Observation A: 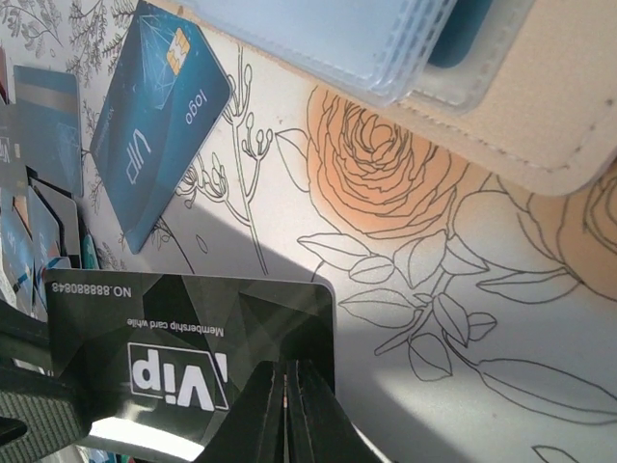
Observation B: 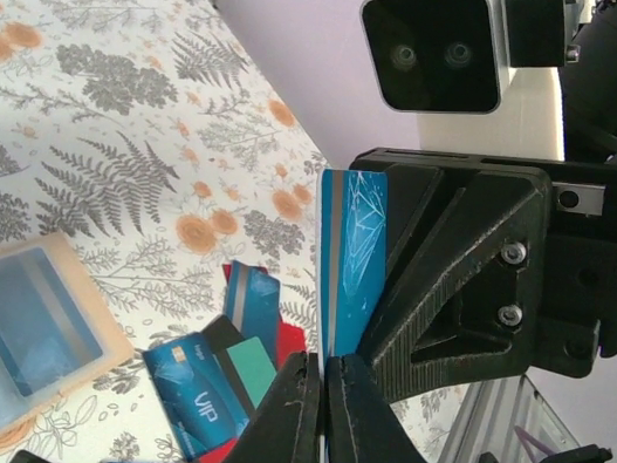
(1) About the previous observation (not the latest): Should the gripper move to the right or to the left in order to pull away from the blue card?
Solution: Right
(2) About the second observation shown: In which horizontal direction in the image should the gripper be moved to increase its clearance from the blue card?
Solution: Right
